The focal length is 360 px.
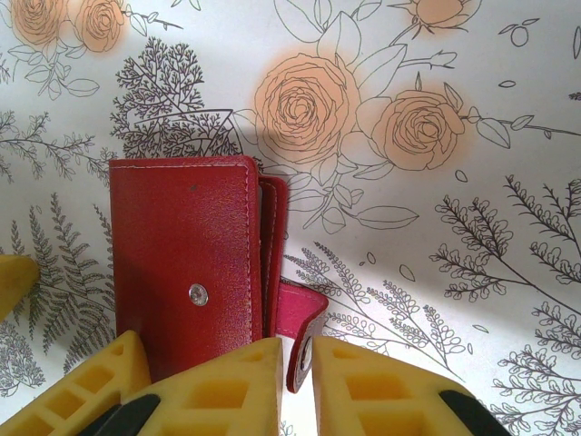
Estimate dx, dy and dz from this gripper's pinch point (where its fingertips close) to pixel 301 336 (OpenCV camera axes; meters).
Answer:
(0.002, 0.006, 0.029)

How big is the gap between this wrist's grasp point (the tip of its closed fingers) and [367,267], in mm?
47

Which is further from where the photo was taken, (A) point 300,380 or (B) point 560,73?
(A) point 300,380

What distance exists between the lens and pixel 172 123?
15.0 centimetres

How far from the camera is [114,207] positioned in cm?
14.7

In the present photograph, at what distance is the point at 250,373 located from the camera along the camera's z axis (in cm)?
7.1

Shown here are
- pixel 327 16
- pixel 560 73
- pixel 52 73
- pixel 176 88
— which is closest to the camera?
pixel 560 73

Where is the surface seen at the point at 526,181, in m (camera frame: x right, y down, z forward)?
(0.071, -0.011, 0.107)

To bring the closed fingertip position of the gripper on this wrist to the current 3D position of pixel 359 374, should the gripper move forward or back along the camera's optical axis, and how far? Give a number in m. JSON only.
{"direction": "back", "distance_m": 0.023}

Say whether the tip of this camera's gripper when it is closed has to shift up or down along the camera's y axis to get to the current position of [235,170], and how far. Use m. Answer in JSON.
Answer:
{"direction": "up", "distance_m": 0.052}

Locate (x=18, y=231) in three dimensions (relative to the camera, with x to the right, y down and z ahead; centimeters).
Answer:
(-15.3, 0.7, 19.5)

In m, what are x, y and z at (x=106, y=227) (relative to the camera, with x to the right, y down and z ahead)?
(-0.090, 0.005, 0.171)

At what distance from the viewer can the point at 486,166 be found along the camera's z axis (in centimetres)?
11.1

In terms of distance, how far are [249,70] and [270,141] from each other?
2.8cm

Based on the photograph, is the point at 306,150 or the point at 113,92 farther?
the point at 113,92

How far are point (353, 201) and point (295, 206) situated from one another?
0.02m

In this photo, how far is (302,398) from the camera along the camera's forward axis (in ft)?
0.47

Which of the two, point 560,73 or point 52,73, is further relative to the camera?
point 52,73

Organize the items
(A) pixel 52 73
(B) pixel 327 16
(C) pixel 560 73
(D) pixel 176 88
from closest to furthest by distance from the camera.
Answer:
(C) pixel 560 73 → (B) pixel 327 16 → (D) pixel 176 88 → (A) pixel 52 73

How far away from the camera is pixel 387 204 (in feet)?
0.40

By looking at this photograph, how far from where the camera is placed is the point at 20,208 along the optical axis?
19.2 centimetres

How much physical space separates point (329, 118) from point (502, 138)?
56mm

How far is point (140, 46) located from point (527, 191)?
15.9 centimetres

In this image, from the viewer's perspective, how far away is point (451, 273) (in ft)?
0.39

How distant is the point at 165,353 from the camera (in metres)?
0.14

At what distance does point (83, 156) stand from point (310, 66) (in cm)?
11.9

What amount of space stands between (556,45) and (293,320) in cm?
12.3
